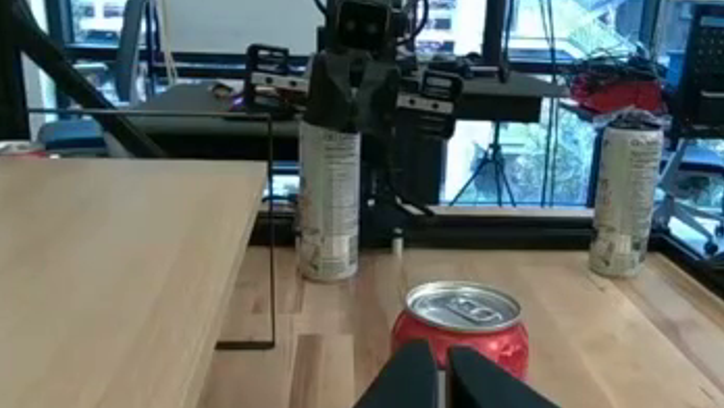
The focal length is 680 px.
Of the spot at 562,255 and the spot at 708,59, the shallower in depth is the spot at 562,255.
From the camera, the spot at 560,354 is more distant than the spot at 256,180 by 4 inches.
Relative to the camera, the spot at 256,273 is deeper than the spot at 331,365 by 7 inches.
